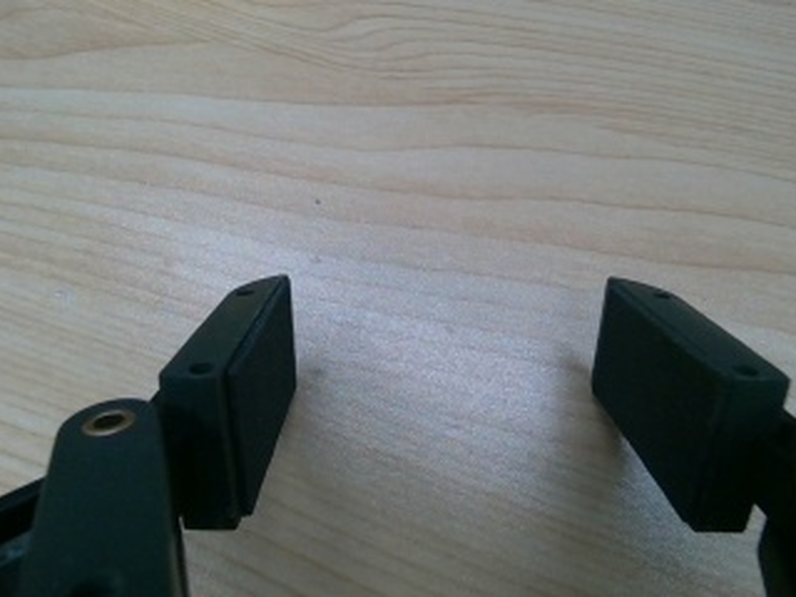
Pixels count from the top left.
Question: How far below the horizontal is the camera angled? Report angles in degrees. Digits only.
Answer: 61

